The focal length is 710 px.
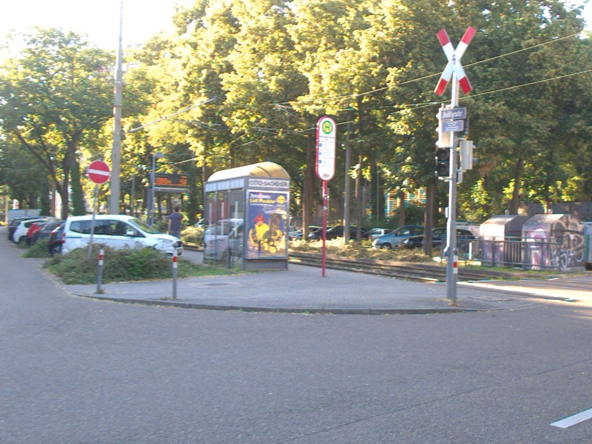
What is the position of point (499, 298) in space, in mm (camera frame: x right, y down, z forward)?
(4029, 1447, 13889)

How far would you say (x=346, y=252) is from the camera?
32.6 meters

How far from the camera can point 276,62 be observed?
3648 centimetres

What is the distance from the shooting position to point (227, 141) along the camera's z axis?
4899cm

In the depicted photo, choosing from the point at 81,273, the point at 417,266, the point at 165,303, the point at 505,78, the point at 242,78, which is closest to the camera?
the point at 165,303

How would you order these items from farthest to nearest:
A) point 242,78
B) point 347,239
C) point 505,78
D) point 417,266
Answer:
point 242,78, point 347,239, point 505,78, point 417,266

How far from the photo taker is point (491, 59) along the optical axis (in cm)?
2797

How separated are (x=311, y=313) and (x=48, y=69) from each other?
1206 inches

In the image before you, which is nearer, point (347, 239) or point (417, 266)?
point (417, 266)

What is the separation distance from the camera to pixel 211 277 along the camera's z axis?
18.4 m

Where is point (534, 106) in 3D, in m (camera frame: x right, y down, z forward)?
(9.47, -4.38, 27.63)

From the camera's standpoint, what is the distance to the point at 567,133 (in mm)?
29505

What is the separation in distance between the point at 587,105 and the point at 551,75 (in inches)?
205

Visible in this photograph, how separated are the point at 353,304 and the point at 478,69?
17377 millimetres

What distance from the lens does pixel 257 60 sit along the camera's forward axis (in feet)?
126

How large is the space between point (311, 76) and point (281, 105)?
537 centimetres

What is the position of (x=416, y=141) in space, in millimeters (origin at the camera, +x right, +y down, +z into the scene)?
(5027, -3185, 29397)

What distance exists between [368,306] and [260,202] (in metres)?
8.65

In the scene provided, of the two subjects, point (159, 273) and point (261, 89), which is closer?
point (159, 273)

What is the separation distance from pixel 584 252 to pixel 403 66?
10.5 metres

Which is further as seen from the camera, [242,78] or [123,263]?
[242,78]

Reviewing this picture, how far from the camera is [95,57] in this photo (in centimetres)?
3867

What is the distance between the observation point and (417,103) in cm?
2811
